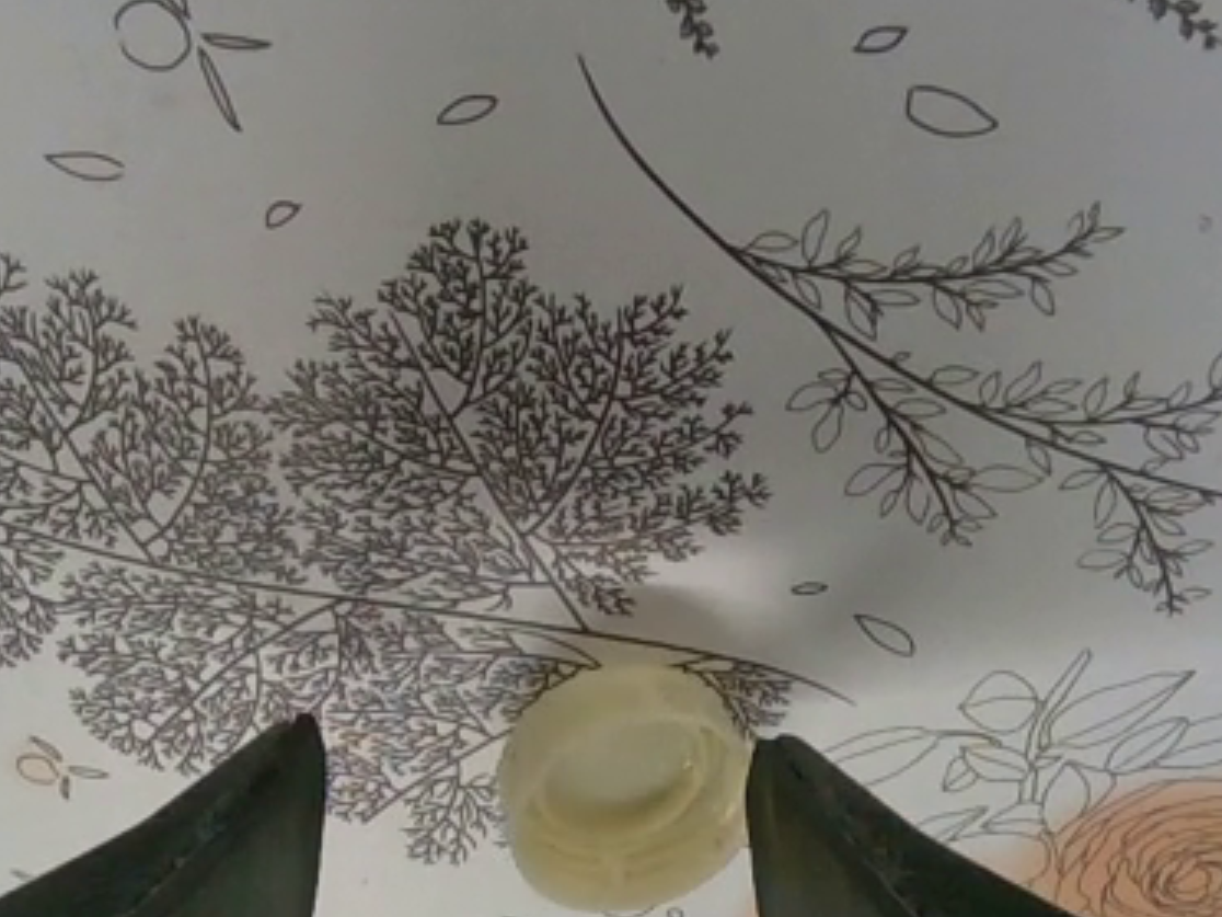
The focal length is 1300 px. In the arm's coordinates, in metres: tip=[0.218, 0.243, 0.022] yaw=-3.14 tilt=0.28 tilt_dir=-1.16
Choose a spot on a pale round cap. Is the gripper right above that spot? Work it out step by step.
Pale round cap: pixel (625, 780)
Spot straight below the gripper: (543, 702)
Error right in the image ≈ 0.010 m
Error up in the image ≈ -0.012 m
Image right, in the arm's axes = (cos(yaw), sin(yaw)) = (cos(-3.14), sin(-3.14)) = (-1.000, -0.002)
Image up, in the arm's axes = (-sin(yaw), cos(yaw)) = (0.002, -1.000)
Move = error right × image right + error up × image up = 0.010 × (-1.000, -0.002) + (-0.012) × (0.002, -1.000) = (-0.010, 0.012) m
Goal = tip + move = (0.218, 0.243) + (-0.010, 0.012) = (0.208, 0.255) m
Distance to move = √((-0.010)² + 0.012²) = 0.016 m
Lined up (within 0.02 m)? 0.016 < 0.02, so yes
